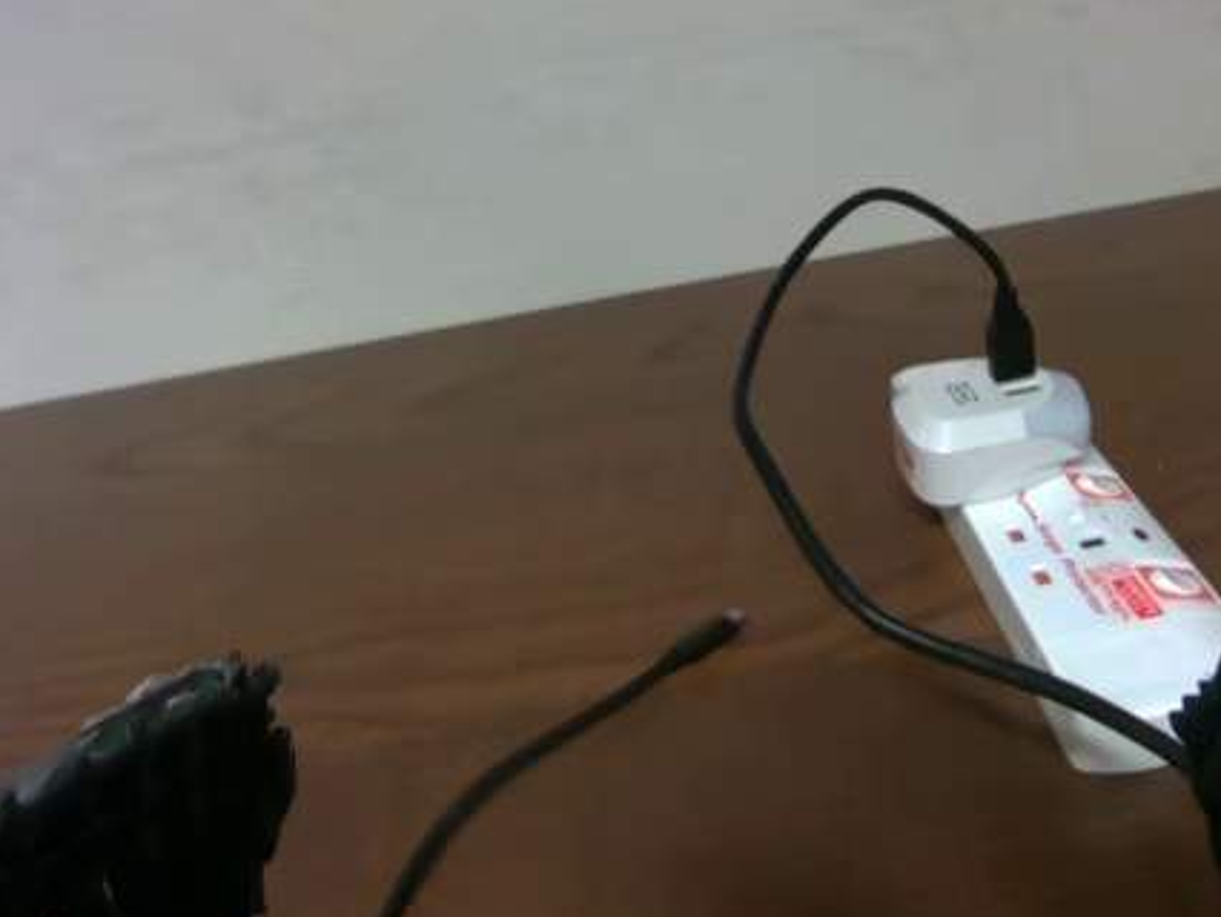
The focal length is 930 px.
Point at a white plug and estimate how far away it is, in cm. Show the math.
Pixel: (987, 437)
Edge pixels: (898, 441), (1088, 414)
Size in the image = √((1088 - 898)² + (441 - 414)²) = 192 px
True size ≈ 6.9 cm
Depth = focal length · true size / size in the image = 930 · 6.9 / 192 = 33.4 cm
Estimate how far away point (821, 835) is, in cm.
26.7
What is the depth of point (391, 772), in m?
0.31
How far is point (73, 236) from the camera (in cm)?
56.3
